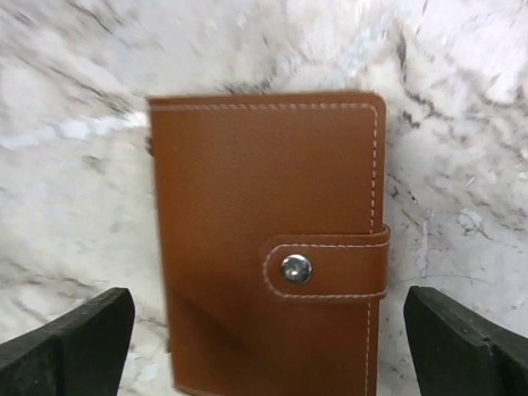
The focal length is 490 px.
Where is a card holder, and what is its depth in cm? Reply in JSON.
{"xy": [273, 232], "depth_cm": 15.4}
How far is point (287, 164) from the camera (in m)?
0.15
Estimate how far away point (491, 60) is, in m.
0.15
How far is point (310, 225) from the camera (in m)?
0.15
